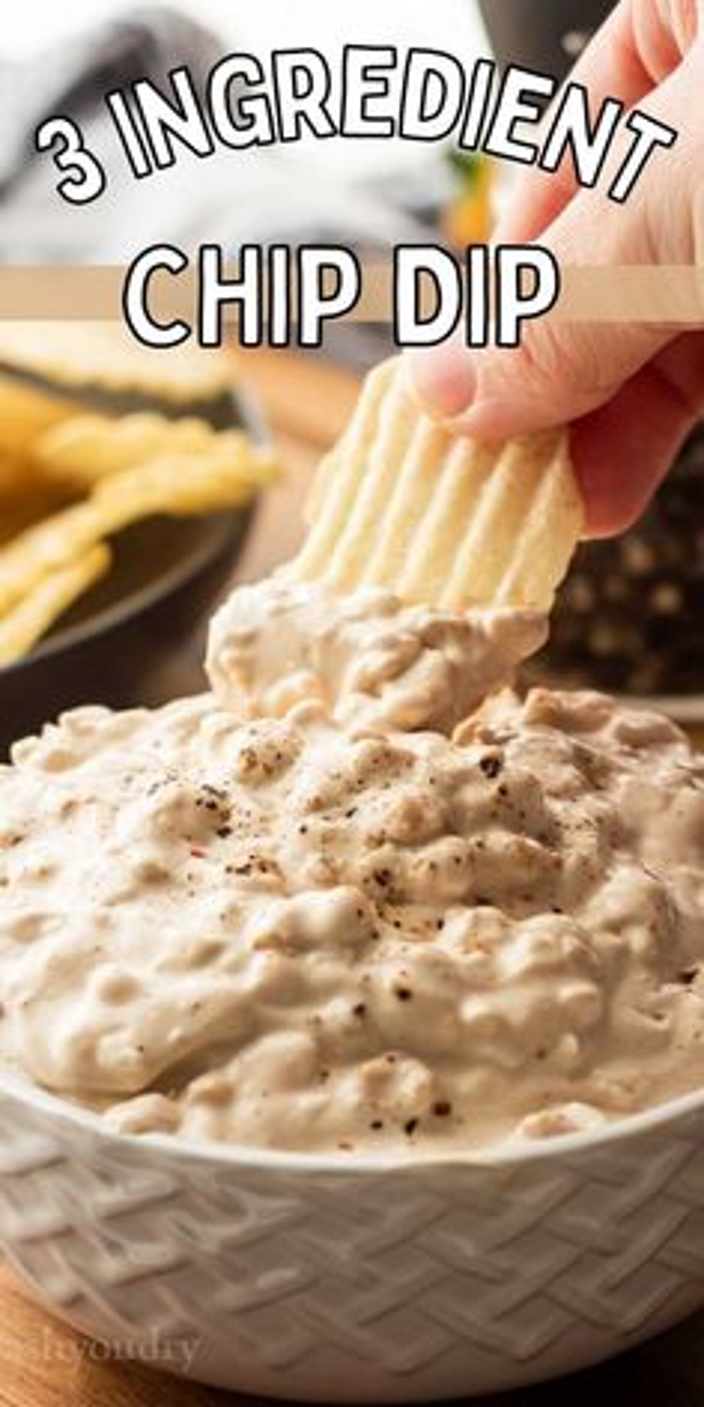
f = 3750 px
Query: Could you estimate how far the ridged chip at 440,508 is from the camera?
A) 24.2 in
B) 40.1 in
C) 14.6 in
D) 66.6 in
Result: A
